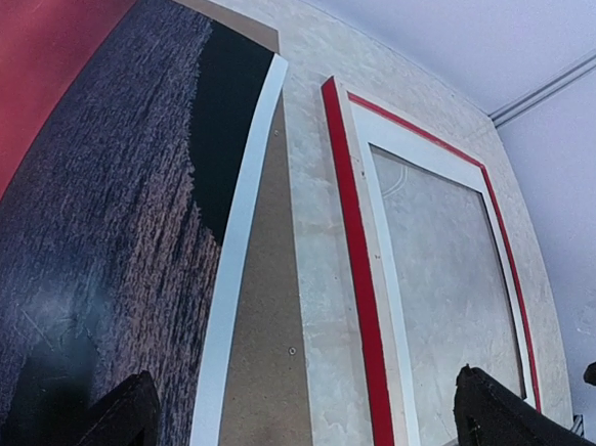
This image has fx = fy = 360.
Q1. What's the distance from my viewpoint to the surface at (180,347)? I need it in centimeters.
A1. 18.2 centimeters

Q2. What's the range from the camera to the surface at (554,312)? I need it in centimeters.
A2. 57.2 centimeters

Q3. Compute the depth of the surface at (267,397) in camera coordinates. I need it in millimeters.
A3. 199 millimeters

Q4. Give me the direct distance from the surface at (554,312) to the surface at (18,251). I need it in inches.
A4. 31.1 inches

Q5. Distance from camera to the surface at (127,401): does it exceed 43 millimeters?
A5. yes

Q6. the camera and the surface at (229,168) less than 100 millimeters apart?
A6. no

